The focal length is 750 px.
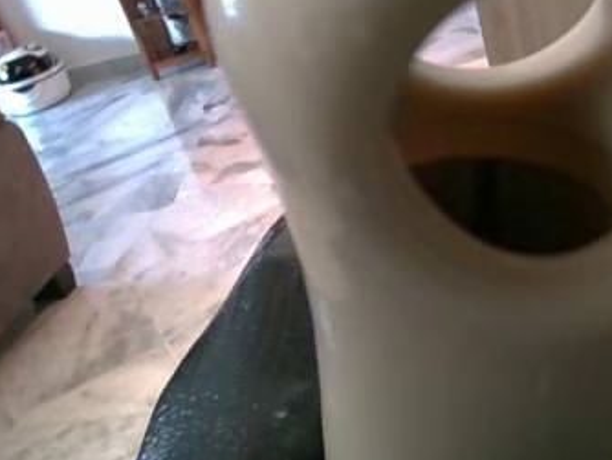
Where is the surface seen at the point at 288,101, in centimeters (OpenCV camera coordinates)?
(-0.1, -1.0, 5.6)

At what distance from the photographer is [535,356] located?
60 millimetres

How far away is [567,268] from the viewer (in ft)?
0.200

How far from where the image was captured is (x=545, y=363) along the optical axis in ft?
0.198

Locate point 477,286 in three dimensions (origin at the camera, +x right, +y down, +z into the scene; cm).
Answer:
(1.4, 0.5, 5.9)

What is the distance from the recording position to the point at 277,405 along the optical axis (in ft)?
0.208

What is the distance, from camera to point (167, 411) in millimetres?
72

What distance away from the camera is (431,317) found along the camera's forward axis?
0.197 ft

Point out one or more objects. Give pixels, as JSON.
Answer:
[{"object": "cream broom handle", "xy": [510, 112]}]

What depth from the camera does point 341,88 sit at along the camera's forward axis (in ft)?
0.176

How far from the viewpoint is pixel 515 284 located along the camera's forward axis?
60 millimetres
